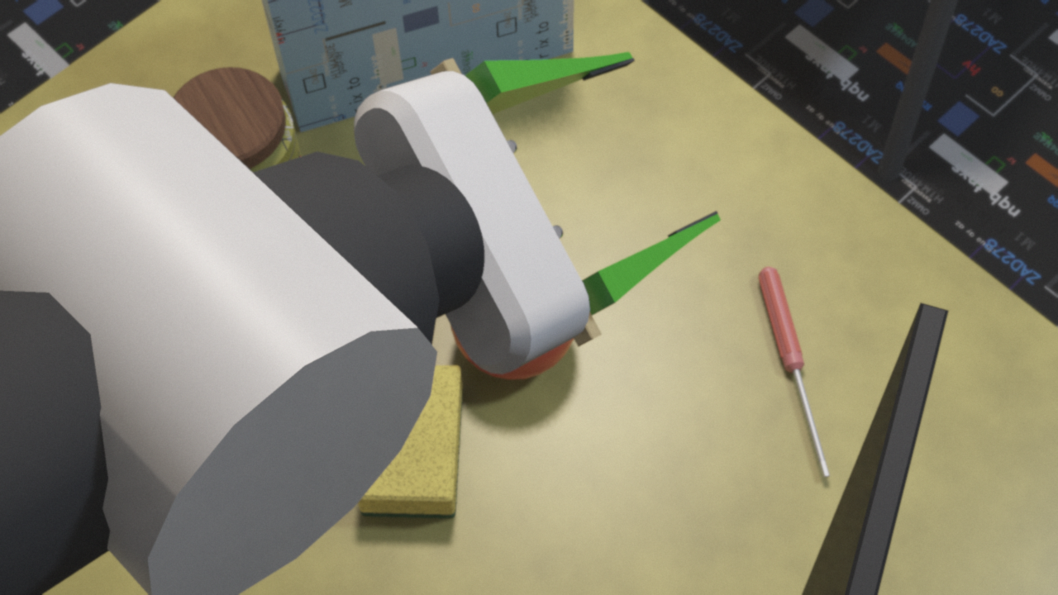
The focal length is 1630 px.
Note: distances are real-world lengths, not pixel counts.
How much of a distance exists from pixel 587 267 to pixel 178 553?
2.104 ft

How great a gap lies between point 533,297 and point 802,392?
48.0 centimetres

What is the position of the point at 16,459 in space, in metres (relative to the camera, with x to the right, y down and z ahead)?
(-0.125, 0.040, 0.398)

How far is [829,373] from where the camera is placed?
1006 millimetres

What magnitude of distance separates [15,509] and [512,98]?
263 millimetres

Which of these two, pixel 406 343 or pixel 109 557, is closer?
pixel 406 343

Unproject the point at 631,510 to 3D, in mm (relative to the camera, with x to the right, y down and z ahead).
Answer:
(61, 126, 966)

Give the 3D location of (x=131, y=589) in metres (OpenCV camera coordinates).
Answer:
(-0.232, 0.170, 0.949)

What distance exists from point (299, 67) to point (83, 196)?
62.1 centimetres

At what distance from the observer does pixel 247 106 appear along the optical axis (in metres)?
0.930

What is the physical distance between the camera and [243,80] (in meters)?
0.939

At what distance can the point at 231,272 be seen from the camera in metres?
0.420

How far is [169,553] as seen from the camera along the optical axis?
418 millimetres

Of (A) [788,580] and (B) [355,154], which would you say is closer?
(A) [788,580]

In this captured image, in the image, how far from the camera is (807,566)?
94.7cm

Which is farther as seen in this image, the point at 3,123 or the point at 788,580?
the point at 3,123

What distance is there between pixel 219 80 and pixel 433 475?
10.22 inches

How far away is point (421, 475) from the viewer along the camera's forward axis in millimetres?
946

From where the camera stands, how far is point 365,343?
422 mm

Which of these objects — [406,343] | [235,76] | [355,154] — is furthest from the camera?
[355,154]

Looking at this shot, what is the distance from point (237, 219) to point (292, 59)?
0.613 meters

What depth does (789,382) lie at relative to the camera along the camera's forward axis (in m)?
1.004

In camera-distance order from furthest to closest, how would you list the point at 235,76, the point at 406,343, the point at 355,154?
the point at 355,154
the point at 235,76
the point at 406,343
